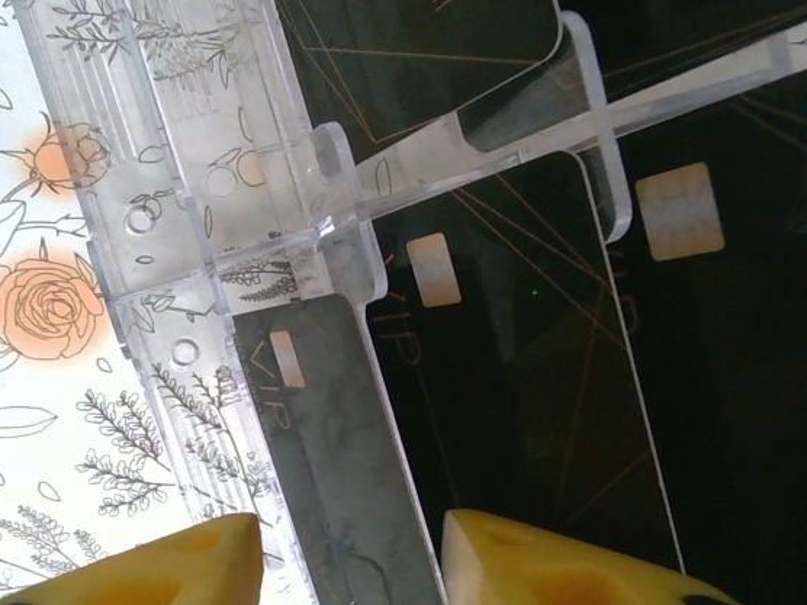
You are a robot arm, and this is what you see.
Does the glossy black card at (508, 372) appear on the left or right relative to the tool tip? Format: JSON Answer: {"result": "right"}
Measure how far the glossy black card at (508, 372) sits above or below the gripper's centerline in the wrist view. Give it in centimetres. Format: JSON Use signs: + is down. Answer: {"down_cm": -2.9}
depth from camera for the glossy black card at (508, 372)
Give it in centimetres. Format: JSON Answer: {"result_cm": 8.5}
